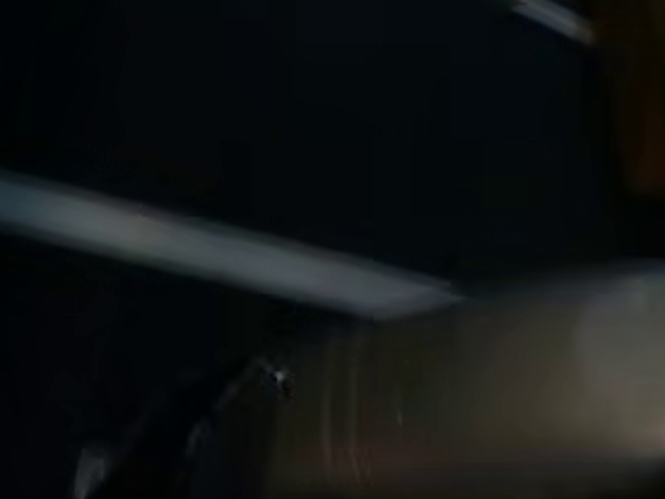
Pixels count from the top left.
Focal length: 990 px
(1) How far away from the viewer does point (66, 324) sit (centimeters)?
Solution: 92.4 centimetres
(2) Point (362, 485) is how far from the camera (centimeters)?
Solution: 11.8 centimetres
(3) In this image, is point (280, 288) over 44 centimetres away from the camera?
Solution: Yep
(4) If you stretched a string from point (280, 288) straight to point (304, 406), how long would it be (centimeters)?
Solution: 90.9 centimetres
